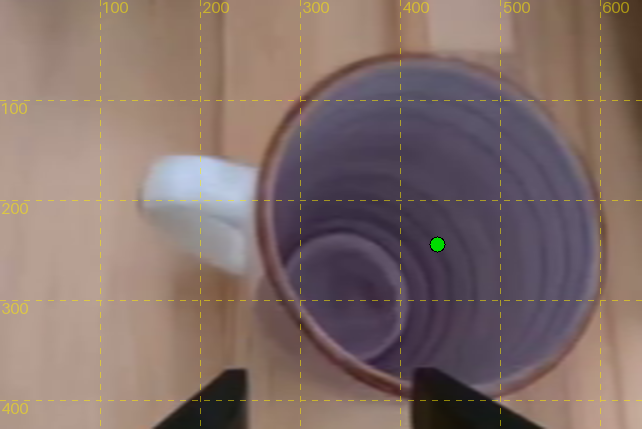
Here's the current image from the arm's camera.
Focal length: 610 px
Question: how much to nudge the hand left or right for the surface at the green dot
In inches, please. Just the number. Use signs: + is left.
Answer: -1.7

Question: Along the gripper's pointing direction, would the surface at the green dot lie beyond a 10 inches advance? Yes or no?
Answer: No.

